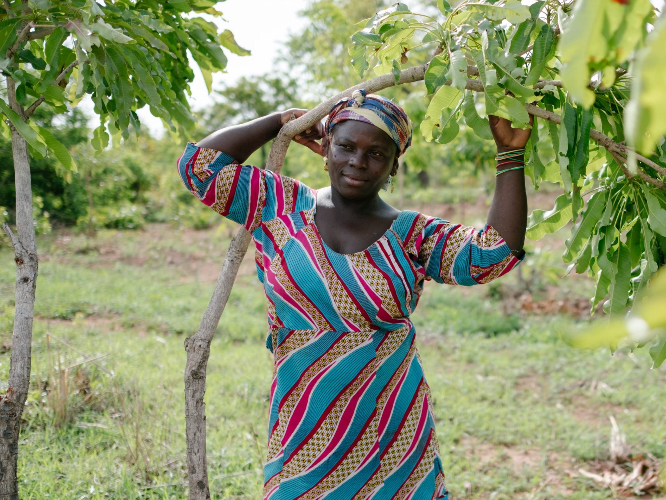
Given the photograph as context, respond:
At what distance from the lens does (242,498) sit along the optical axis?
2.61 metres

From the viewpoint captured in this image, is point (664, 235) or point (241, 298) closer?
point (664, 235)

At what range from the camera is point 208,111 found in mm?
14594

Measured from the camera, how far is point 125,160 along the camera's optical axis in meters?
12.6

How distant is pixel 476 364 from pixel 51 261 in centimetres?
617

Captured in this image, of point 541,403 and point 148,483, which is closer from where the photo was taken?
point 148,483

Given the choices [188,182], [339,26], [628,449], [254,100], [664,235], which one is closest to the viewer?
[664,235]

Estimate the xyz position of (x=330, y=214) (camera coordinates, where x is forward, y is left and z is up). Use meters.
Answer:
(1.75, 0.01, 0.11)

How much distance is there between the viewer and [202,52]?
92.2 inches

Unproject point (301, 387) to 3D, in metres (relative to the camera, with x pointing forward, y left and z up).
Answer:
(1.70, 0.10, -0.42)

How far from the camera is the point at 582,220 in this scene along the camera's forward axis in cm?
169

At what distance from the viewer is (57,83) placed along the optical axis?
196cm

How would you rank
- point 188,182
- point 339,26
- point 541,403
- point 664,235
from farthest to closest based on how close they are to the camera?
point 339,26 > point 541,403 > point 188,182 > point 664,235

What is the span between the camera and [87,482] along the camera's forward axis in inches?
99.8

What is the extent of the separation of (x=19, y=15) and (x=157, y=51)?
480 mm

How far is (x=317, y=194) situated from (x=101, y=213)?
32.7 ft

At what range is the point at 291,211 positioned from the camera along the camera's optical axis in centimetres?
175

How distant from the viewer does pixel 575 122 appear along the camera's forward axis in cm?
142

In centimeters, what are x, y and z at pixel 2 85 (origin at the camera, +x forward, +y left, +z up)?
(203, 121, 61)

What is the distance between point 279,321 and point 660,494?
8.19 ft

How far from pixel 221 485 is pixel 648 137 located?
8.77ft

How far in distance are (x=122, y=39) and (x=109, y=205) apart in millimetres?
10642

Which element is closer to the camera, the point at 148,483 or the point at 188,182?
the point at 188,182
